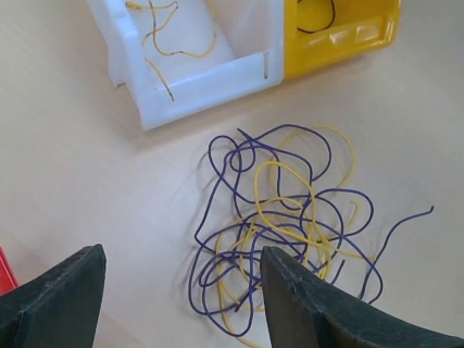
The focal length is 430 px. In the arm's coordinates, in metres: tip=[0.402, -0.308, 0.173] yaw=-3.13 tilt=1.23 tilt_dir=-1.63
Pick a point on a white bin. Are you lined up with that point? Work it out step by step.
White bin: at (109, 22)
Going straight down, the gripper lands at: (149, 303)
Offset right in the image ≈ -0.037 m
Offset up in the image ≈ 0.173 m
Image right, in the arm's axes = (cos(yaw), sin(yaw)) = (cos(-3.13), sin(-3.13)) = (-1.000, -0.012)
Image up, in the arm's axes = (-sin(yaw), cos(yaw)) = (0.012, -1.000)
Move = offset right × image right + offset up × image up = -0.037 × (-1.000, -0.012) + 0.173 × (0.012, -1.000) = (0.039, -0.173) m
Goal = tip + move = (0.402, -0.308) + (0.039, -0.173) = (0.441, -0.481) m
Length of the move = √(0.039² + (-0.173)²) = 0.177 m
Lined up (within 0.02 m)? 0.177 ≥ 0.02, so no
